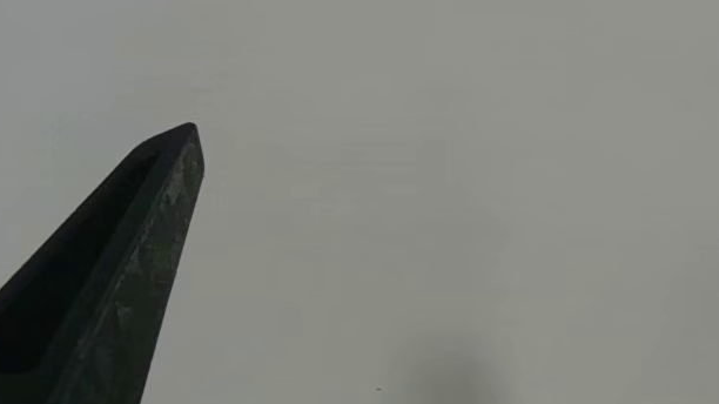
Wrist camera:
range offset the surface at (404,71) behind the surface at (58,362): 23cm
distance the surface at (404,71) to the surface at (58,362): 25cm
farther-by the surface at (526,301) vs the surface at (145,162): 11cm
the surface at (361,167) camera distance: 27cm
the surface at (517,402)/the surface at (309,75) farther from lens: the surface at (309,75)
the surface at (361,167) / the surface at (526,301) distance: 8cm
